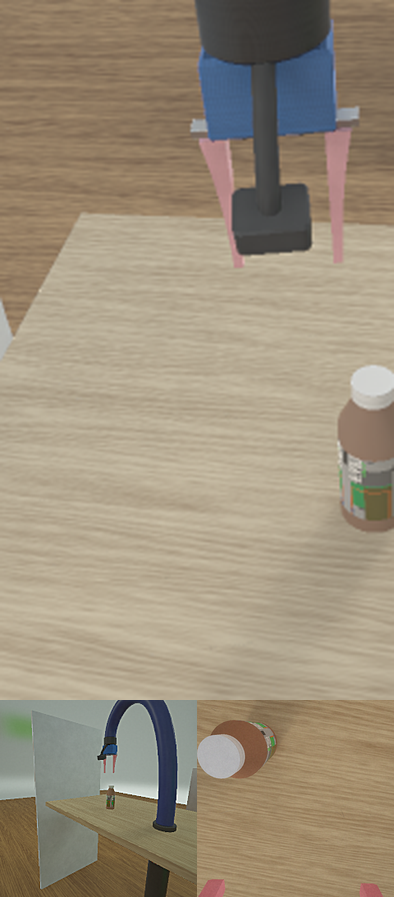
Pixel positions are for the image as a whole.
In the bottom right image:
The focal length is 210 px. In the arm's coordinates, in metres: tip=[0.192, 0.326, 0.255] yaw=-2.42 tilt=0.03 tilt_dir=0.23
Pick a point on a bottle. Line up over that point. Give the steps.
Bottle: pixel (236, 749)
Going straight down, the gripper lands at: (298, 777)
Offset right in the image ≈ -0.042 m
Offset up in the image ≈ 0.053 m
Image right, in the arm's axes = (cos(yaw), sin(yaw)) = (cos(-2.42), sin(-2.42)) = (-0.751, -0.661)
Image up, in the arm's axes = (-sin(yaw), cos(yaw)) = (0.661, -0.751)
Move = offset right * image right + offset up * image up = -0.042 * (-0.751, -0.661) + 0.053 * (0.661, -0.751) = (0.067, -0.012) m
Goal = tip + move = (0.192, 0.326) + (0.067, -0.012) = (0.259, 0.314) m
Length of the move = sqrt(0.067^2 + (-0.012)^2) = 0.068 m
Lined up before the move (within 0.02 m)? 0.068 >= 0.02, so no
